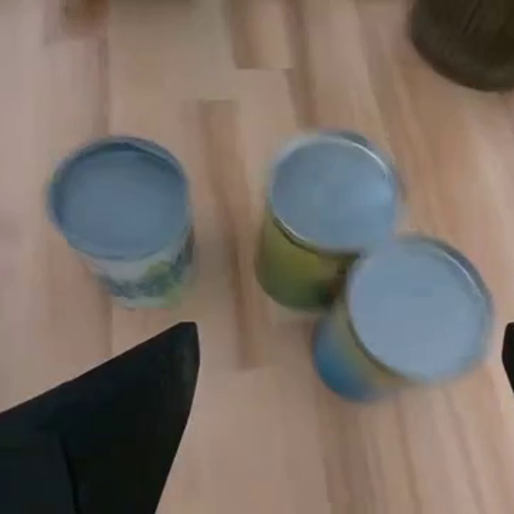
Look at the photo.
> How far away from the fingertips is the multicoloured can at pixel (333,190)?
a. 20 centimeters
b. 13 centimeters
c. 8 centimeters
b
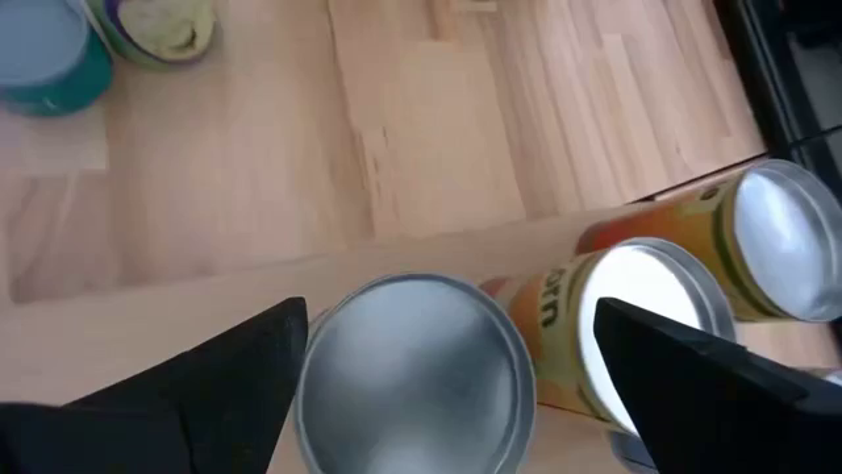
> How far away from the fingertips is the multicoloured can at pixel (645,271)?
a. 8 centimeters
b. 3 centimeters
c. 5 centimeters
a
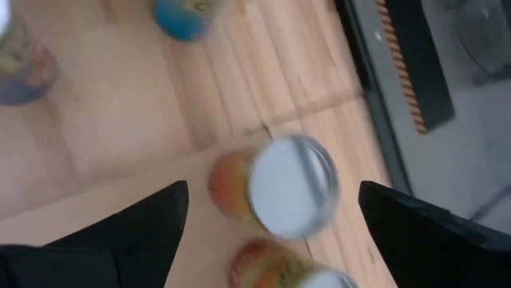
> How far away from the fingertips is the teal can at pixel (184,16)?
a. 34 centimeters
b. 21 centimeters
b
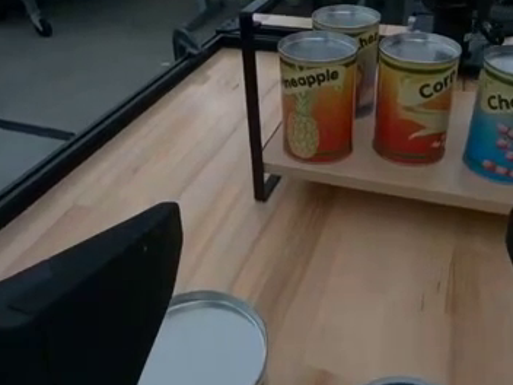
> How far away from the fingertips is the white-topped can at pixel (207,360)?
a. 14 centimeters
b. 32 centimeters
c. 21 centimeters
a
